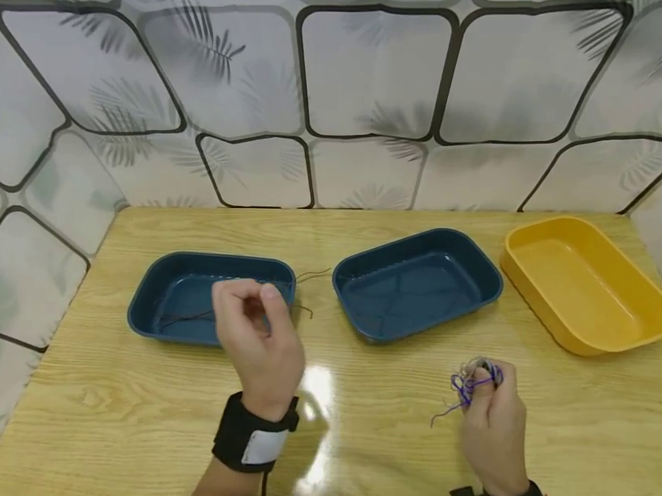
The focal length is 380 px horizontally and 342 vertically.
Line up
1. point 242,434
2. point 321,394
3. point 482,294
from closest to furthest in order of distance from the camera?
point 242,434, point 321,394, point 482,294

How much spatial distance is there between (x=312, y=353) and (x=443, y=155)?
0.412 meters

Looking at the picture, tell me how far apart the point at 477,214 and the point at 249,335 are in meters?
0.569

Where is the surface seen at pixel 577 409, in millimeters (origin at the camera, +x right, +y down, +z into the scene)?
(340, 247, 529)

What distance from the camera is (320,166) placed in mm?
672

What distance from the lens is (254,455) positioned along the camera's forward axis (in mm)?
323

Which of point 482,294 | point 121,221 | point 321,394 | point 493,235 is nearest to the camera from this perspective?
point 321,394

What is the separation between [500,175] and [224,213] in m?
0.524

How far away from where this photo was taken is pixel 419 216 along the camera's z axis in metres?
0.750

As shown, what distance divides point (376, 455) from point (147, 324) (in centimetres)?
40.2

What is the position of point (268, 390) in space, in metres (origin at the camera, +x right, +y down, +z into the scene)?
(-0.054, 0.137, 0.329)

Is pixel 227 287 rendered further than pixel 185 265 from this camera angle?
No

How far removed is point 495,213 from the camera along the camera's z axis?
0.747 meters

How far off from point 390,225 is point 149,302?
447mm

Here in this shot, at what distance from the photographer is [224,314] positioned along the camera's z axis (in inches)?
13.18

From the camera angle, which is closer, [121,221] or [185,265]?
[185,265]

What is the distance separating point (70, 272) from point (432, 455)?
0.651 metres

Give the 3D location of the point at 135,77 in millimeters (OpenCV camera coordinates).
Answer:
(-273, -265, 537)

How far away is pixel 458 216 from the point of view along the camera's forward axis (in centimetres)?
74.2

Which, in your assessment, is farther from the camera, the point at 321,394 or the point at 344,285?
the point at 344,285

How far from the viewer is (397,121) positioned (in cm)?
57.8

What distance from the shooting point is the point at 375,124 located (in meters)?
0.587

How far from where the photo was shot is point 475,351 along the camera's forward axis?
59.3 cm
